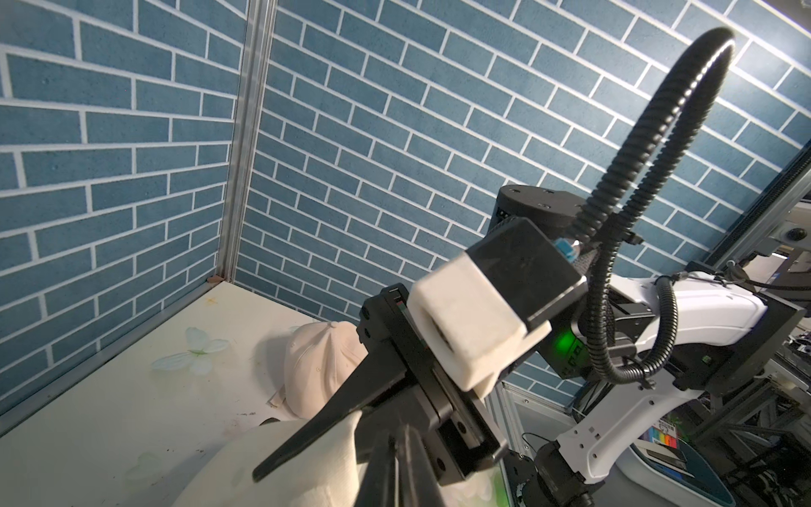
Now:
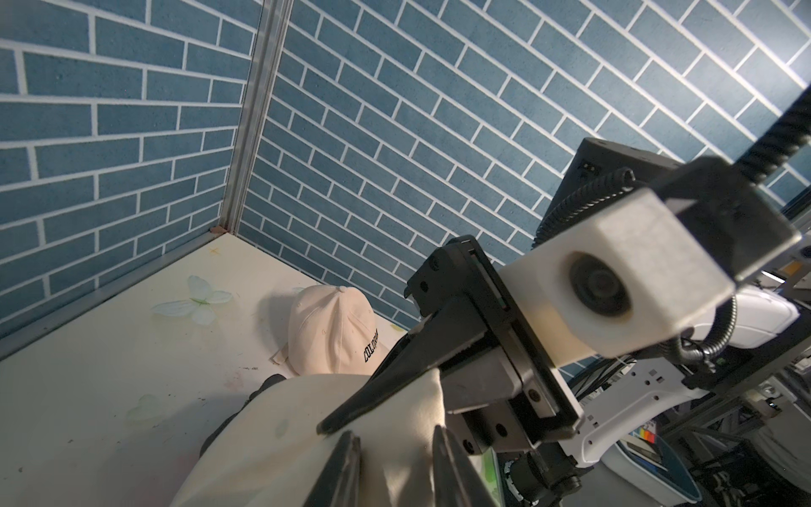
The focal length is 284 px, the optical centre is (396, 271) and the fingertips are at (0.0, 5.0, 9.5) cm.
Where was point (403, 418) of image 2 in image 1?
[324, 460]
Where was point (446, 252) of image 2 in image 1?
[374, 302]
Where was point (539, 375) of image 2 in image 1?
[464, 408]
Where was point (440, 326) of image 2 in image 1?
[365, 371]
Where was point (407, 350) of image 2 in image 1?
[337, 395]
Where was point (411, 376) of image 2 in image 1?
[334, 420]
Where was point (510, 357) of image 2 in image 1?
[427, 394]
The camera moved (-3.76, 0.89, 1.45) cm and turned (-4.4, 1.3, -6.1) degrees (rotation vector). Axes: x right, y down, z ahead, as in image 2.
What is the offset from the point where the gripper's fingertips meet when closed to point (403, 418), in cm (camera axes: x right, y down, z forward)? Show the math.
In image 1: (324, 460)
Lens distortion: small
With the camera's turn undone = (324, 460) rotated by (4.4, -1.3, 6.1) degrees = (303, 423)
Parallax in x = 303 − 403 = -100 px
Pixels from centre = 303 − 396 = -93 px
Depth = (focal length × move right − pixels from centre × move ahead) / parallax = (284 × (-3.76) − (-93) × 1.45) / (-100) = (-1067.84 − (-134.85)) / (-100) = -932.99 / (-100) = 9.3 cm
Right of the camera ≈ 0.2 cm
Down from the camera ≈ 4.5 cm
Offset = (right, down, depth) − fingertips = (0.2, 4.5, 9.3) − (0.0, 5.0, 9.5) = (0.2, -0.5, -0.2) cm
Is that point where the fingertips would close? yes
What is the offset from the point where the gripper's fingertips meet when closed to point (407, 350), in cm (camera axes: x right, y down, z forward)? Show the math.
In image 1: (337, 395)
Lens distortion: small
With the camera's turn undone = (337, 395) rotated by (4.4, -1.3, 6.1) degrees = (321, 363)
Parallax in x = 321 − 407 = -86 px
Pixels from centre = 321 − 396 = -75 px
Depth = (focal length × move right − pixels from centre × move ahead) / parallax = (284 × (-3.76) − (-75) × 1.45) / (-86) = (-1067.84 − (-108.75)) / (-86) = -959.09 / (-86) = 11.2 cm
Right of the camera ≈ 0.4 cm
Down from the camera ≈ 2.9 cm
Offset = (right, down, depth) − fingertips = (0.4, 2.9, 11.2) − (0.0, 5.0, 9.5) = (0.4, -2.1, 1.7) cm
Is that point where the fingertips would close? no
